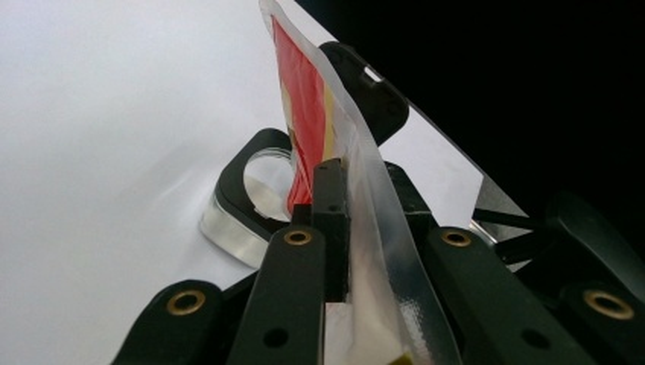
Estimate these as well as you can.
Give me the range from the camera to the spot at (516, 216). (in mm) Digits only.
1338
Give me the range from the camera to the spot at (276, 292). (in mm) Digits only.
61
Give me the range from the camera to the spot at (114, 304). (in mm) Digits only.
223
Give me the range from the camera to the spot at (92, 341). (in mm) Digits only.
209
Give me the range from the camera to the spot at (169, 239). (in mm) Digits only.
256
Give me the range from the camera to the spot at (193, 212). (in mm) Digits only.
274
